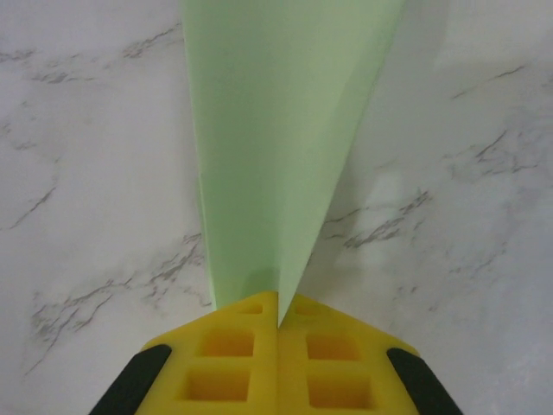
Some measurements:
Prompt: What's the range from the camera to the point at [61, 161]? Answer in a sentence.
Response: From where the picture was taken, the point at [61, 161] is about 0.115 m away.

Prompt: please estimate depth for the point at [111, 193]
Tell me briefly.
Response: The scene depth at the point at [111, 193] is 0.110 m.

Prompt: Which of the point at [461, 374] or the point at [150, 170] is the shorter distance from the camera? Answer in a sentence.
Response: In the comparison between the point at [461, 374] and the point at [150, 170], the closer to the camera is the point at [461, 374].

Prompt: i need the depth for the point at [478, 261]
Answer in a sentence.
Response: The point at [478, 261] has a depth from the camera of 0.095 m.

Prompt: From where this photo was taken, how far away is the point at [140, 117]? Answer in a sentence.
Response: The point at [140, 117] has a depth from the camera of 0.117 m.

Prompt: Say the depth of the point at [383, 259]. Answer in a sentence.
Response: From where the picture was taken, the point at [383, 259] is about 0.098 m away.

